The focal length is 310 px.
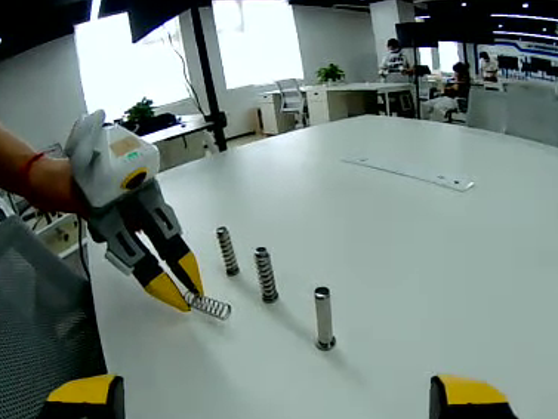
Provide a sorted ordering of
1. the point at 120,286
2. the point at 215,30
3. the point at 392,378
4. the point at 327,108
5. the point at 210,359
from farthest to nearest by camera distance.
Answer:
the point at 215,30 → the point at 327,108 → the point at 120,286 → the point at 210,359 → the point at 392,378

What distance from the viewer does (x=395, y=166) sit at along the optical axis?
0.63 metres

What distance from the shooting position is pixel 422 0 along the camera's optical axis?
449.3cm

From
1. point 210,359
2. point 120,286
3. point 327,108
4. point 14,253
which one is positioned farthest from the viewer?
point 327,108

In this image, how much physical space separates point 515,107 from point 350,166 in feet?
2.36

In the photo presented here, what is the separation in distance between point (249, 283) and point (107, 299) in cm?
18.9

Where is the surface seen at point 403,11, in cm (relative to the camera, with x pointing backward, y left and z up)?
(-460.4, -226.0, 371.8)

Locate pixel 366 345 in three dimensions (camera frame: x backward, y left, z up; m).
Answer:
(-0.236, -0.073, -0.113)

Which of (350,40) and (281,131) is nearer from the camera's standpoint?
(281,131)

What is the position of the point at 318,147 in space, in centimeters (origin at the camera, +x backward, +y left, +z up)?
(-87.2, -11.3, 17.7)

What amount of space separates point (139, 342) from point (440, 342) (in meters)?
0.28

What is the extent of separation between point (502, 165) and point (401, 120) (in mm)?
621

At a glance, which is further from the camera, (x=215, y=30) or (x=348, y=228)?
(x=215, y=30)

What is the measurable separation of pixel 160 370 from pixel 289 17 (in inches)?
242.01

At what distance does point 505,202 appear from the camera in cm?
42.4

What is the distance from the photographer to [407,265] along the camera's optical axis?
0.33 m

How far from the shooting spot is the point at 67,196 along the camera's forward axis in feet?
0.84

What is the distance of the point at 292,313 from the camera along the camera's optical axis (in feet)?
0.94

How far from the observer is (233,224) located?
49.0 centimetres

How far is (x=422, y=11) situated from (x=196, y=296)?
689.7 centimetres

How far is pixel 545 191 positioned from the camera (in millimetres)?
435

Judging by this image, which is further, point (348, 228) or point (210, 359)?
point (348, 228)

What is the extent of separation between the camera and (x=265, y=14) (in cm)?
486.9
